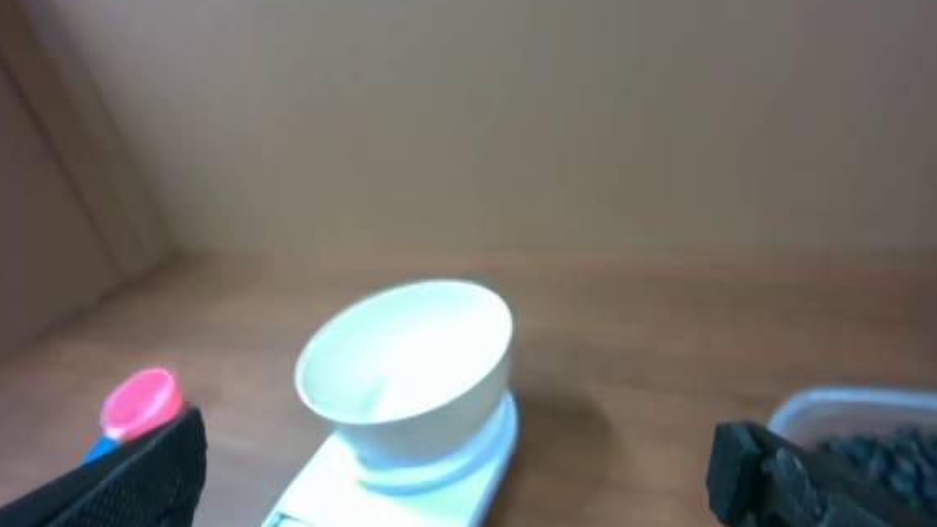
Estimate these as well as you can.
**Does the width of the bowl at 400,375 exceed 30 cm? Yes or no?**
no

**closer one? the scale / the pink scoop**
the scale

